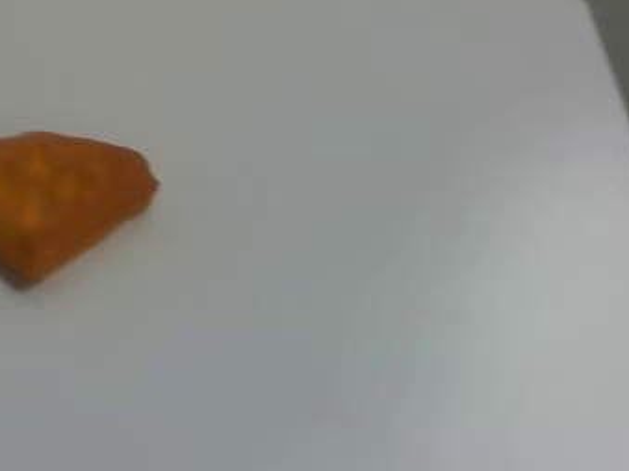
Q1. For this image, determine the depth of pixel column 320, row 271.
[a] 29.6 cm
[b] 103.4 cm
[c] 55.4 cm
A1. [c]

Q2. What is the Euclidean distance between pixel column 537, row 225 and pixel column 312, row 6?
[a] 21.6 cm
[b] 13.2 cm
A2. [a]

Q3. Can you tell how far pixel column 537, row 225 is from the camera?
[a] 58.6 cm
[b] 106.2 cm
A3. [a]

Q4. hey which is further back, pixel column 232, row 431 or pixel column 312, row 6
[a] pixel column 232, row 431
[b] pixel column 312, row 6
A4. [b]

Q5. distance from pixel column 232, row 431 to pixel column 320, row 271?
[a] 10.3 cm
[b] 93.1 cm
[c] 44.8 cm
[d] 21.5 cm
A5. [a]

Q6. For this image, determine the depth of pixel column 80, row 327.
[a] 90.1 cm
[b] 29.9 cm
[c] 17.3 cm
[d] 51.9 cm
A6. [d]

